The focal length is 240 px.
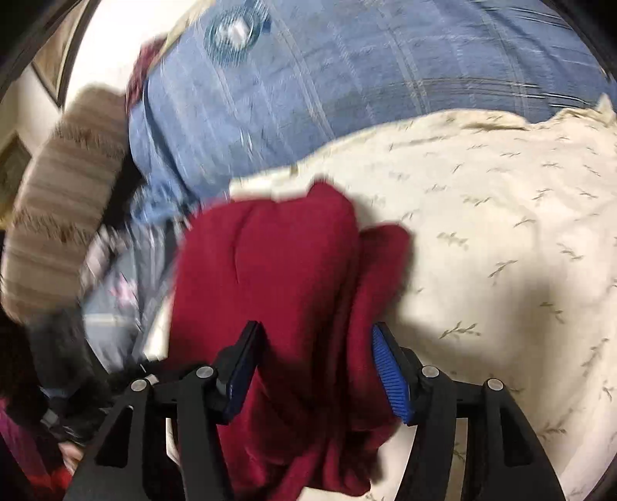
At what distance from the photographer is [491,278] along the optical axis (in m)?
0.117

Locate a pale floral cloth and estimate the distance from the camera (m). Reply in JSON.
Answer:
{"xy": [123, 285], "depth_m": 0.429}

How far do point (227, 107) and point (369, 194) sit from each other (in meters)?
0.321

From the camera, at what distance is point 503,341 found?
9.4 cm

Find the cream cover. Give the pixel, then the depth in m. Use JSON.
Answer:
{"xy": [501, 231], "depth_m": 0.129}

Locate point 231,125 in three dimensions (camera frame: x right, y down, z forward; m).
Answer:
(-0.150, -0.252, 0.366)

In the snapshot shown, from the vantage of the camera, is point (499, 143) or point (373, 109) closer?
point (499, 143)

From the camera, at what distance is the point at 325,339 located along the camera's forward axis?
0.116 meters

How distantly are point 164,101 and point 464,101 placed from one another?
603 millimetres

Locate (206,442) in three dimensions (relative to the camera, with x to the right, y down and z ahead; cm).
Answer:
(-2.7, 4.7, 4.3)

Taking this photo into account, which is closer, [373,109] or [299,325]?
[299,325]

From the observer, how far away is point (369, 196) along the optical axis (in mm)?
239

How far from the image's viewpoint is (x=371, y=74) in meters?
0.234

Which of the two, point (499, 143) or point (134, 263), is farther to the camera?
point (134, 263)

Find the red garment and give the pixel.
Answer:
(270, 262)

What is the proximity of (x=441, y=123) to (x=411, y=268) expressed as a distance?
0.222 meters

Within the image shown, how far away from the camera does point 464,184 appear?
17.8 cm

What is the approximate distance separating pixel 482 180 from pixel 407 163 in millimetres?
97

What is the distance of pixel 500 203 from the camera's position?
0.463ft

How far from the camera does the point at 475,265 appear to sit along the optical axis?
0.427 feet
